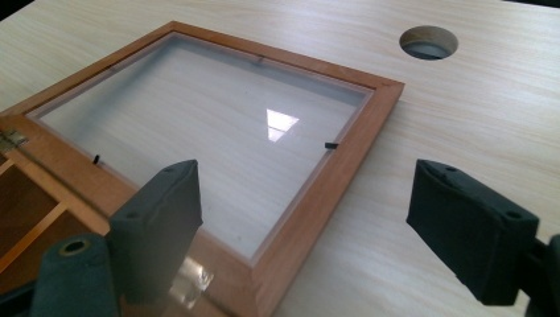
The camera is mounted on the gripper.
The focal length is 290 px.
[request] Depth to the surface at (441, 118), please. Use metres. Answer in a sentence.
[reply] The surface at (441, 118) is at a depth of 0.218 metres.
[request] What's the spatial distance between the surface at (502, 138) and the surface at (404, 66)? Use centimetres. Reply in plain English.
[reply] Straight-line distance, the surface at (502, 138) to the surface at (404, 66): 9.6 centimetres.
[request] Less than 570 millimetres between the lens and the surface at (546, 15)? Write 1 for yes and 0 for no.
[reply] 1
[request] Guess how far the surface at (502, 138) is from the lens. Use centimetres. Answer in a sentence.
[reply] Measured from the camera, the surface at (502, 138) is 20.2 centimetres away.
